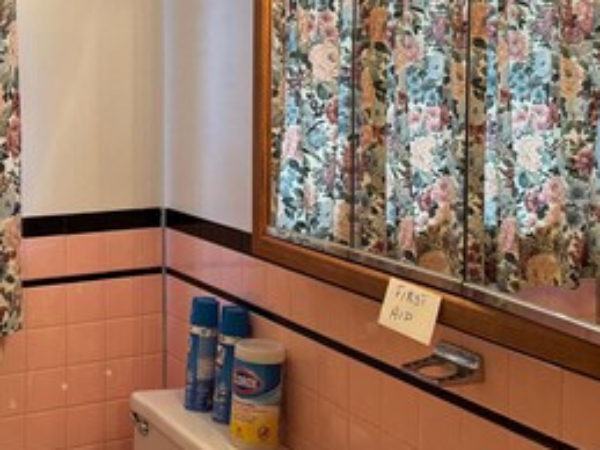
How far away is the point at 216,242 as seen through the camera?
2.37 m

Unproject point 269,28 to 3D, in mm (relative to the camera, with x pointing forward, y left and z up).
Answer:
(1983, 60, 394)

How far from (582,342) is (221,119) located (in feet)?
3.74

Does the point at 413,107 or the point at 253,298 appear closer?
the point at 413,107

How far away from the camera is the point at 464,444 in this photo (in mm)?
1702

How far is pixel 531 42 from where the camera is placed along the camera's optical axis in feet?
4.71

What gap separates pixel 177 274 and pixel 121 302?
0.55 ft

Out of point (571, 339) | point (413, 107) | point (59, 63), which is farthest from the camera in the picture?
point (59, 63)

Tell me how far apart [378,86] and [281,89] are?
0.96 ft

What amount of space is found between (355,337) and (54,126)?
3.24 feet

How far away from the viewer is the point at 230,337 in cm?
221

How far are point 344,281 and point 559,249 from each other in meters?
0.49

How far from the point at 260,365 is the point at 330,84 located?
60 cm

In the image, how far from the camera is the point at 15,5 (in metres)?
2.27

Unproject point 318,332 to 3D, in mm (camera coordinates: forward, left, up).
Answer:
(2032, -33, -212)

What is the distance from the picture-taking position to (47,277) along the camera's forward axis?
247 cm

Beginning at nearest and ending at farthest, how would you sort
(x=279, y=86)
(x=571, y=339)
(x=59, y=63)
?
(x=571, y=339)
(x=279, y=86)
(x=59, y=63)

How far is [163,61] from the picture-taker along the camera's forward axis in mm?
2546

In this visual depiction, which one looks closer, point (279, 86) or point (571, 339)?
point (571, 339)

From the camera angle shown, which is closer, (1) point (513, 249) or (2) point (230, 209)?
(1) point (513, 249)

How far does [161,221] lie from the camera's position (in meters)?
2.61

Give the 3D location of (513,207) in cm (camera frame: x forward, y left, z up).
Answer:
(150, -31, 3)

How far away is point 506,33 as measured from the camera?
4.85 feet
